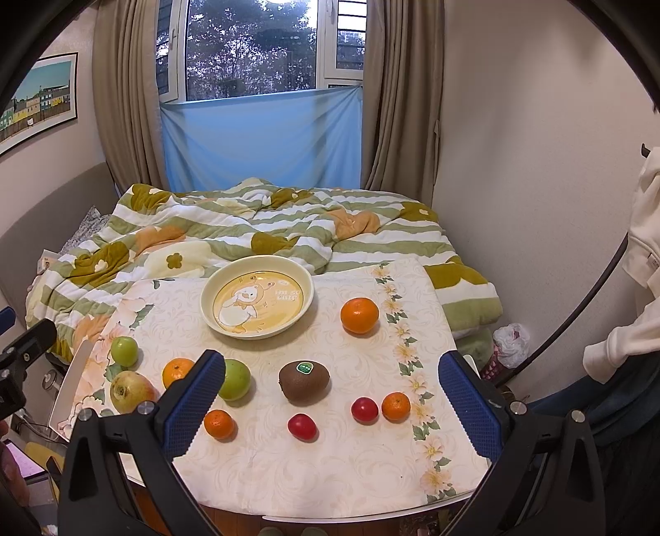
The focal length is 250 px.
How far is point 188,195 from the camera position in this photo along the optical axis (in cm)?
125.0

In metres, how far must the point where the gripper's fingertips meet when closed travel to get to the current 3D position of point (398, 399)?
0.199

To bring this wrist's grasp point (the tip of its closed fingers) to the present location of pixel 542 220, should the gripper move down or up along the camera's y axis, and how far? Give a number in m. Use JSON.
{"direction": "up", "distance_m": 0.229}

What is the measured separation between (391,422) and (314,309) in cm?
22.6

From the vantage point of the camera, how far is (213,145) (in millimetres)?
1333

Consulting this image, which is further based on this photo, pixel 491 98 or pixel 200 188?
pixel 200 188

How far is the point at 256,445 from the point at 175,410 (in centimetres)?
24.7

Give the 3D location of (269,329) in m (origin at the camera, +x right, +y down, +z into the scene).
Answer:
(-0.096, 0.075, 0.386)

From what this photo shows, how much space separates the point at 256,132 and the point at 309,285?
1.356 m

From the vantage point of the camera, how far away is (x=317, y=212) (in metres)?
1.092

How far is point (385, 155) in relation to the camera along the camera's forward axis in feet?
4.352

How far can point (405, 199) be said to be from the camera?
1283 millimetres

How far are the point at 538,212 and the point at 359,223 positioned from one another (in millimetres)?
695

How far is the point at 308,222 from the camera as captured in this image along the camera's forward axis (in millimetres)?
1021

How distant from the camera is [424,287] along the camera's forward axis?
1.523 ft

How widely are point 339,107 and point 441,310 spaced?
1.414 meters

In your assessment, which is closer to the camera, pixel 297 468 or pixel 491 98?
pixel 297 468

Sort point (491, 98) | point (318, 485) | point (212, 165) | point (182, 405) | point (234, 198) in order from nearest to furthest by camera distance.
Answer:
point (182, 405) → point (318, 485) → point (491, 98) → point (234, 198) → point (212, 165)

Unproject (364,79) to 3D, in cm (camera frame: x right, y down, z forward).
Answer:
(17.9, -109.6, 104.1)

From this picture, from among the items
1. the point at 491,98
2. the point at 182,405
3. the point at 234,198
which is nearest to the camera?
the point at 182,405

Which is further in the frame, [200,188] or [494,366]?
[200,188]

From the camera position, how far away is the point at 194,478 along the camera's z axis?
0.660 ft

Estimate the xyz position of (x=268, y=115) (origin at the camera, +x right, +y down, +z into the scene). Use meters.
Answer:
(-0.378, -1.014, 1.269)

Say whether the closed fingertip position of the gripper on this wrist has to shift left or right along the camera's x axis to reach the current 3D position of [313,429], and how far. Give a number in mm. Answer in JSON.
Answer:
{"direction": "left", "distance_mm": 22}

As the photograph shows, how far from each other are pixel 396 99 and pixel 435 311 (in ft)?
4.109

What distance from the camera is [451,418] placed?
0.895 ft

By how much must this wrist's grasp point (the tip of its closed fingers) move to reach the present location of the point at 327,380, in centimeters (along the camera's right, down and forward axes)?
(-0.5, 8.9, 17.6)
